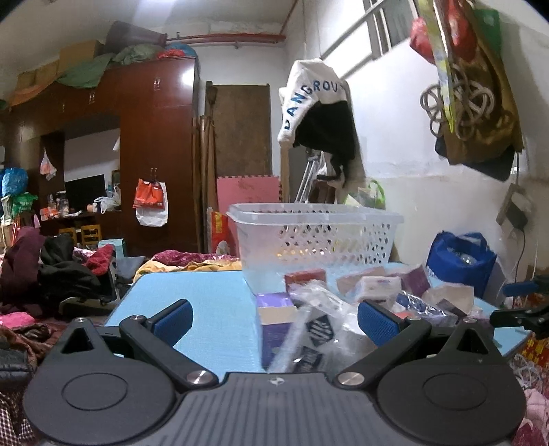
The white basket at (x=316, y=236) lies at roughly 35.9 cm from the camera.
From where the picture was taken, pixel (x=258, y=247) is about 35.2 cm away.
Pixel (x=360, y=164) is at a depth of 141.7 cm.
